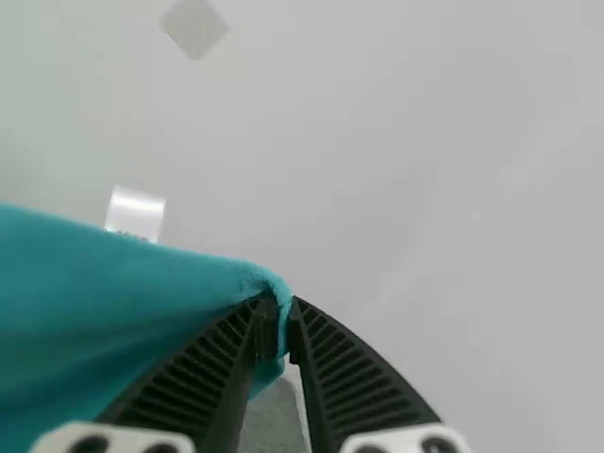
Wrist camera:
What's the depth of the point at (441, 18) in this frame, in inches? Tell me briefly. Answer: Depth: 22.5 inches.
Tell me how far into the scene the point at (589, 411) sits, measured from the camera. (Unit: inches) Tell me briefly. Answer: 21.3 inches from the camera.
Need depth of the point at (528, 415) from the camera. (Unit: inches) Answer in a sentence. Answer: It's 22.8 inches away.
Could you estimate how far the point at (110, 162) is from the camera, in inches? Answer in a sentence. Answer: It's 22.6 inches away.
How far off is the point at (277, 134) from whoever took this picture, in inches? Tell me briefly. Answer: Approximately 23.6 inches.
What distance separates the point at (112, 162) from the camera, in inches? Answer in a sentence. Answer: The point at (112, 162) sits about 22.6 inches away.
